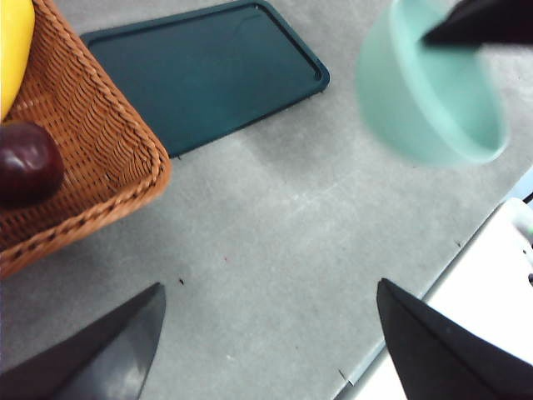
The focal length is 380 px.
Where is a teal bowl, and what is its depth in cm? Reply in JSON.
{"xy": [448, 112], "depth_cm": 31.8}
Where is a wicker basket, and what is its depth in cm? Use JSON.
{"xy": [117, 164], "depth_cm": 31.8}
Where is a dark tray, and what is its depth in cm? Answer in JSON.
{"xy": [204, 72], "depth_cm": 42.7}
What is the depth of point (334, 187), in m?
0.422
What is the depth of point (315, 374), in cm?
32.2
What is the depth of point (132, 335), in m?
0.099
